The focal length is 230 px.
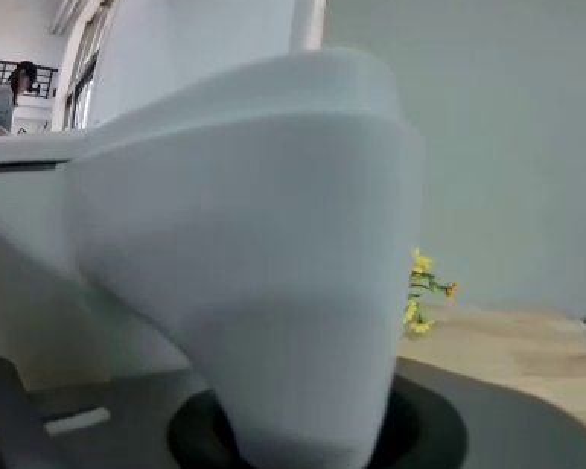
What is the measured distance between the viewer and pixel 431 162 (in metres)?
0.683

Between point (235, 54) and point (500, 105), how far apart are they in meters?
1.021

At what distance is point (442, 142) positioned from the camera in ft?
2.144

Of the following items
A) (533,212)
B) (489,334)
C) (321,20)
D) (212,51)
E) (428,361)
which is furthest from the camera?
(212,51)

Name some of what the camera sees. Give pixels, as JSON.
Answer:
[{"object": "white handle", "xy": [277, 300]}]

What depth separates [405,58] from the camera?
65.2 cm

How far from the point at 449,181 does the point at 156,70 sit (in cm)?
161.4

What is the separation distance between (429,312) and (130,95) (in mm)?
1915

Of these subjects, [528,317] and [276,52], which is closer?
[528,317]

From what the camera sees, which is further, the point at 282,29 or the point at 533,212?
the point at 282,29

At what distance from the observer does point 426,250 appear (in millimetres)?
737

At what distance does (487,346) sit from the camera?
0.299m

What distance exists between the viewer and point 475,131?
0.590 m

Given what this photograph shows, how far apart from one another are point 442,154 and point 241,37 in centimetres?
91.8

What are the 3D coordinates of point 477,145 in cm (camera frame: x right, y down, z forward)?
(61.1, -30.4, 59.6)

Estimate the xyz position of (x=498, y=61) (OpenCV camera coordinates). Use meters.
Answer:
(0.694, -0.612, 0.491)

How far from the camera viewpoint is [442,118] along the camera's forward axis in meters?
0.637

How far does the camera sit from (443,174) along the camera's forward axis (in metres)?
0.670
